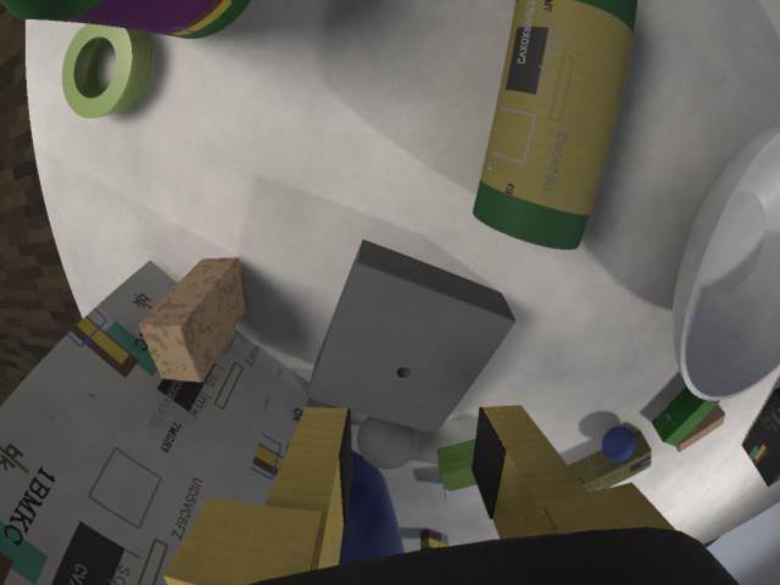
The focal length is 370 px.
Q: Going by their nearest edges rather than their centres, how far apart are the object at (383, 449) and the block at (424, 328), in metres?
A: 0.006
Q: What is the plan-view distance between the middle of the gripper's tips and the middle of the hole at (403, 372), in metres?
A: 0.036
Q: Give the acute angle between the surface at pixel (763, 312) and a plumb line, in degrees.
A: 53
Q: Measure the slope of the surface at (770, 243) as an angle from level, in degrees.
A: 28
